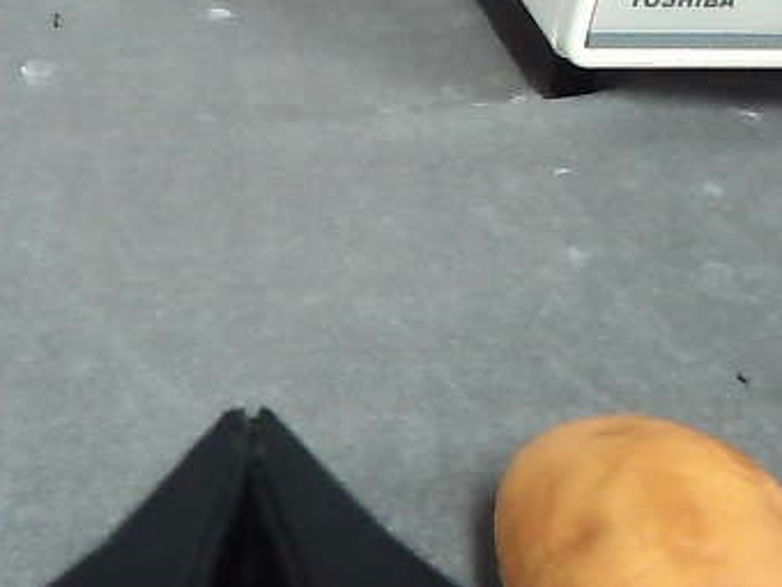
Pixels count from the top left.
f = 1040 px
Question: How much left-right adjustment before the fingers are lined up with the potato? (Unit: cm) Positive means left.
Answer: -7.0

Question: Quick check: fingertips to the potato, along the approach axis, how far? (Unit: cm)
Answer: 5.3

